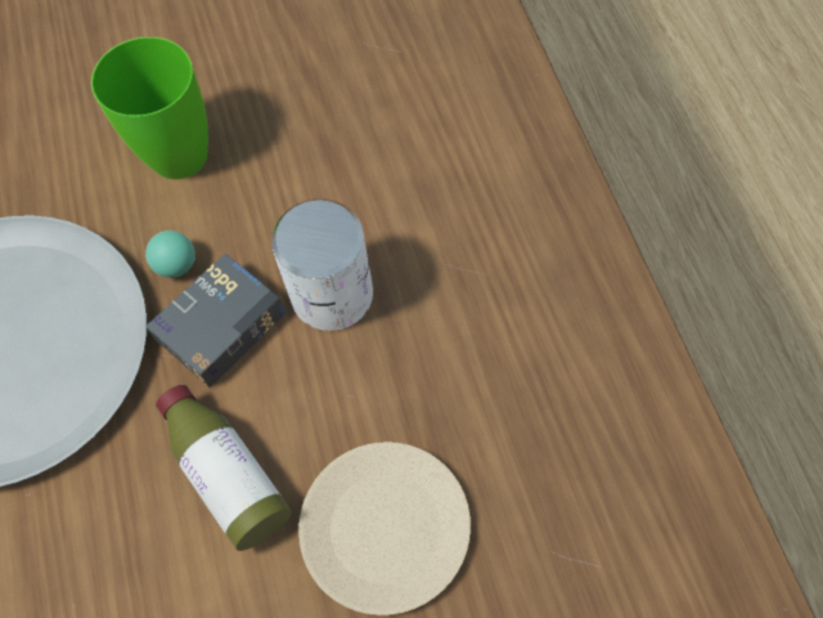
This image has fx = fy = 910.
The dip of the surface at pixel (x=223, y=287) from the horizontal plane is 0 deg.
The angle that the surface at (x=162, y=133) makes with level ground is 88 deg.
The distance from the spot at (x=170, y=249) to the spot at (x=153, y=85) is 170 mm.
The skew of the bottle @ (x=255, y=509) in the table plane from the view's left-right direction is 53 deg.
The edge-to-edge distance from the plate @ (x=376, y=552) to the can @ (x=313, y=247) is 112 mm.
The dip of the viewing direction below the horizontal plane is 64 deg.
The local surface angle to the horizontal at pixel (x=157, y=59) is 88 deg.
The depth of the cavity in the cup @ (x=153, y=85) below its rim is 117 mm.
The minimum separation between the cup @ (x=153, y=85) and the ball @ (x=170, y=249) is 66 mm.
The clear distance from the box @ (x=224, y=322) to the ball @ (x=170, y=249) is 22 mm.
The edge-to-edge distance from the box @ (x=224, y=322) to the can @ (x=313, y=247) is 8 mm.
